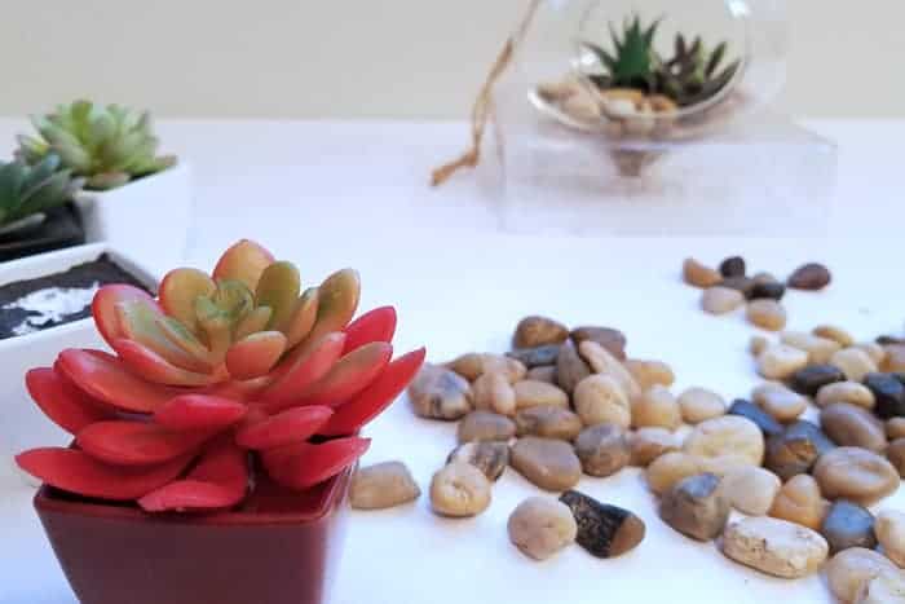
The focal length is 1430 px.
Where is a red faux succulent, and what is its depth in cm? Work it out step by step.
Pixel: (219, 384)
Edge pixels: (17, 458), (420, 349)
Size in the image = √((420 − 17)² + (458 − 349)²) = 417 px
Physical size ≈ 11.6 cm
Distance from the camera = focal length × physical size ÷ size in the image = 1430 × 11.6 ÷ 417 = 39.8 cm
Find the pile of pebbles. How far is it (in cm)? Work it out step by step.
Pixel: (751, 289)
Edge pixels: (685, 282), (826, 286)
Size in the image = √((826 − 685)² + (286 − 282)²) = 141 px
Physical size ≈ 6.2 cm
Distance from the camera = focal length × physical size ÷ size in the image = 1430 × 6.2 ÷ 141 = 62.9 cm
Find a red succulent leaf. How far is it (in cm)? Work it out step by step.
Pixel: (97, 474)
Edge pixels: (16, 462), (180, 474)
Size in the image = √((180 − 16)² + (474 − 462)²) = 164 px
Physical size ≈ 4.4 cm
Distance from the camera = focal length × physical size ÷ size in the image = 1430 × 4.4 ÷ 164 = 38.4 cm
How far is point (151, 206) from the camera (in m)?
0.597
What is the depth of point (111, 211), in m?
0.573
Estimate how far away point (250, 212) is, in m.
0.728
